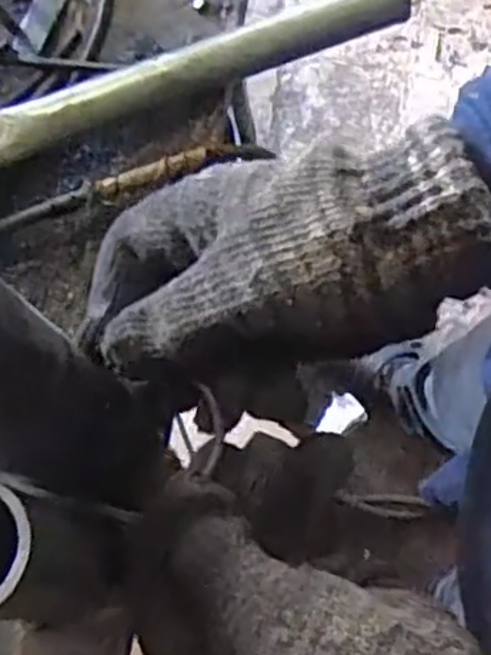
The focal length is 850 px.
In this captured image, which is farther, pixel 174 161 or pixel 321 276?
pixel 174 161

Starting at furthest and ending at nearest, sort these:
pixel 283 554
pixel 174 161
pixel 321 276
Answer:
pixel 174 161 → pixel 283 554 → pixel 321 276

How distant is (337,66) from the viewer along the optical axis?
4.587 ft

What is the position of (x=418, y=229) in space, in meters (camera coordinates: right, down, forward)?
(0.060, -0.034, 0.288)

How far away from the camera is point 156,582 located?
12.01 inches

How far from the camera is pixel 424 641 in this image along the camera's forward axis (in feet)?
0.882

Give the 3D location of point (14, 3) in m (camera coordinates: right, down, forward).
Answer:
(-0.116, -0.164, 0.436)

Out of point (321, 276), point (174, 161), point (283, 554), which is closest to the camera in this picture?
point (321, 276)

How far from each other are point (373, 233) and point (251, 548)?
0.372 feet

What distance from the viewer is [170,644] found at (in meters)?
0.299

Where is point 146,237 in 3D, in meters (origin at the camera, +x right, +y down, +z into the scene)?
(-0.037, -0.034, 0.324)

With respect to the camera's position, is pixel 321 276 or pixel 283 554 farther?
pixel 283 554

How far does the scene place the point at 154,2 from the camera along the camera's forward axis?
16.85 inches

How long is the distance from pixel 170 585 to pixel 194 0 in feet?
0.909

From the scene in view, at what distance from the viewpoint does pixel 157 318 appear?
0.309 m

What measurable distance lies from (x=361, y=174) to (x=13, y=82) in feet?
0.695

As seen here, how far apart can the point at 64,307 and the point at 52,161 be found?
72 millimetres

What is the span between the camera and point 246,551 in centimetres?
28.7

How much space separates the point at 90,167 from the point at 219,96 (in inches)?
2.76

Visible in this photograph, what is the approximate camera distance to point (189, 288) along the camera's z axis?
0.995 ft

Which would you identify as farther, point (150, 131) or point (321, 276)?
point (150, 131)

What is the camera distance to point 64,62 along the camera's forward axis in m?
0.409

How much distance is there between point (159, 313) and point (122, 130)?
0.459 feet
